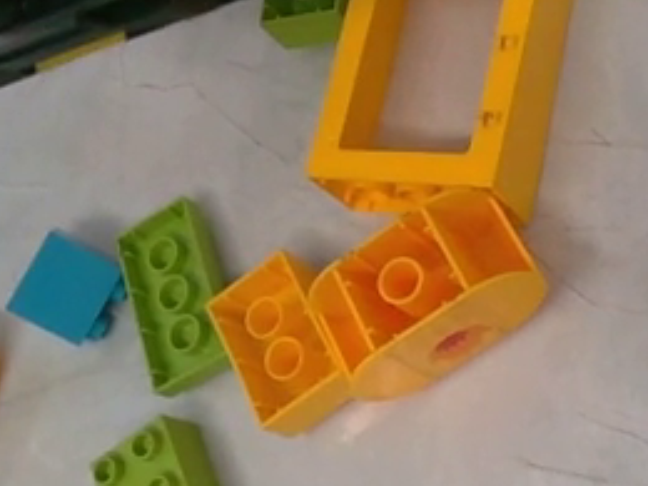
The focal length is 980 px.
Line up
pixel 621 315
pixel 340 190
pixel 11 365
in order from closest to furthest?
pixel 621 315 → pixel 340 190 → pixel 11 365

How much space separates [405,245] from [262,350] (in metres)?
0.067

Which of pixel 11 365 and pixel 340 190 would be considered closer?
pixel 340 190

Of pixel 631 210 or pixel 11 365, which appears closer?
pixel 631 210

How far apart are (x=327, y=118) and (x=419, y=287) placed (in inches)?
2.87

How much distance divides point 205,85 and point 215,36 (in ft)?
0.071

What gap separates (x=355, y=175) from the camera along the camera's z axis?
0.295 m

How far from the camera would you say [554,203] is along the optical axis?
0.295 m

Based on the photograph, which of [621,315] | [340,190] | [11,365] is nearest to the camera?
[621,315]

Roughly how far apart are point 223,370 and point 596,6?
17.0 centimetres

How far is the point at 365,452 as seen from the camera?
0.983 ft

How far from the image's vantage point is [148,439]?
313 millimetres

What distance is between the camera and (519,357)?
284 mm

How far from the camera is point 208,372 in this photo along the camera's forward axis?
0.329 m

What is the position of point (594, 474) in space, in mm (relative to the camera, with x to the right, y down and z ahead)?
(75, 64, 263)

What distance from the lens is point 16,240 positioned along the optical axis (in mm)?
404

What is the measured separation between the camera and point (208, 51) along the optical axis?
0.386 metres

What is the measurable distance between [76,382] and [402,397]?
0.431 feet

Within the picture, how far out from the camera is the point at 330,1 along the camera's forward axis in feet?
1.133

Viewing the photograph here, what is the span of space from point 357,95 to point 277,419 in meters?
0.104

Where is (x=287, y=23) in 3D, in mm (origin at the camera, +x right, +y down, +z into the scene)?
(-12, -76, 341)

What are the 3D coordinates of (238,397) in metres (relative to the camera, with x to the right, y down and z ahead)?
(-0.028, 0.051, 0.328)
